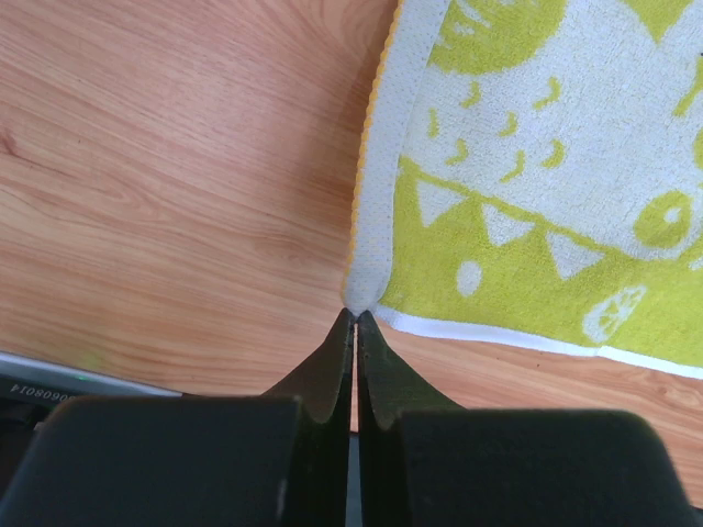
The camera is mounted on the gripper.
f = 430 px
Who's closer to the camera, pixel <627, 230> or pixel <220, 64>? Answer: pixel <220, 64>
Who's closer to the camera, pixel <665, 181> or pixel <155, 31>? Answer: pixel <155, 31>
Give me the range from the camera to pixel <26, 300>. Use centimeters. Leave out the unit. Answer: 16.5
